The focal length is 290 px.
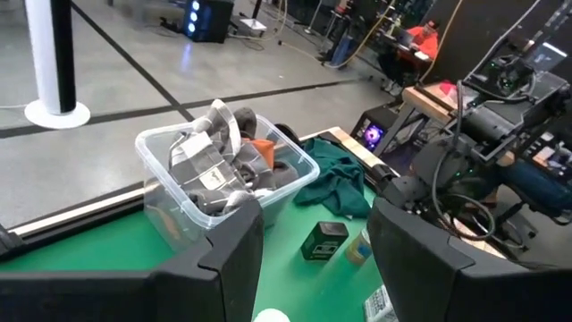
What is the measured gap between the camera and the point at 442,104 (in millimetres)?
1878

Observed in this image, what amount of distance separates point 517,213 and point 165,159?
3262 mm

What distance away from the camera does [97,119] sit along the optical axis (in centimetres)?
183.7

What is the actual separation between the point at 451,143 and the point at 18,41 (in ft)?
9.605

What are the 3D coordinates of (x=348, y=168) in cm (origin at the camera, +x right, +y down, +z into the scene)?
(15.3, 1.3, 75.0)

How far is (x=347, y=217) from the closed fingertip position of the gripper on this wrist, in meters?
0.591

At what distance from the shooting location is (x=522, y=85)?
0.478m

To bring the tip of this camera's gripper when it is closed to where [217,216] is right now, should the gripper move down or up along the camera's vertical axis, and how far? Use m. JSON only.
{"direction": "down", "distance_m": 0.045}

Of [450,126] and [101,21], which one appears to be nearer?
[450,126]

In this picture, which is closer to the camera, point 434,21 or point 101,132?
point 101,132

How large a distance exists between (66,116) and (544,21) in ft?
14.121

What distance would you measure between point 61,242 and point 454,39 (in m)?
4.253

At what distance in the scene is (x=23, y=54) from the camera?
202.8 centimetres

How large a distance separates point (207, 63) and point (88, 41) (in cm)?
105.3

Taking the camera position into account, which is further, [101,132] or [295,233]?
[101,132]

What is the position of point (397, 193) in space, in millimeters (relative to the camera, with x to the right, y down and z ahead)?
(167, 46, 445)

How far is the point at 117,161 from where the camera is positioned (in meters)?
1.655

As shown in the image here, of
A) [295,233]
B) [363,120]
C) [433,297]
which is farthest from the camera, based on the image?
[363,120]

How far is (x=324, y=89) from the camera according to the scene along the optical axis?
3.746 metres

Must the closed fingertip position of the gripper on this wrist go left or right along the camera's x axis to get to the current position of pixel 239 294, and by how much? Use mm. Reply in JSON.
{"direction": "left", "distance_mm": 22}

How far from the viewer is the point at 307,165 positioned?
519 mm

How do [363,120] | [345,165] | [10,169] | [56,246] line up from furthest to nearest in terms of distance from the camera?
[363,120] → [10,169] → [345,165] → [56,246]

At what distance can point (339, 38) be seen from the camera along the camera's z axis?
14.291 ft

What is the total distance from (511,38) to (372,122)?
2.080 meters

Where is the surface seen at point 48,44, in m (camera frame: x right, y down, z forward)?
(-1.150, -0.571, 1.371)

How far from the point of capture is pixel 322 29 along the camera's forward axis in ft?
15.656

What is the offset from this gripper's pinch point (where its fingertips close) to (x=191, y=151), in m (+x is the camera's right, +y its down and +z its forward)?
(-0.147, -0.036, 0.297)
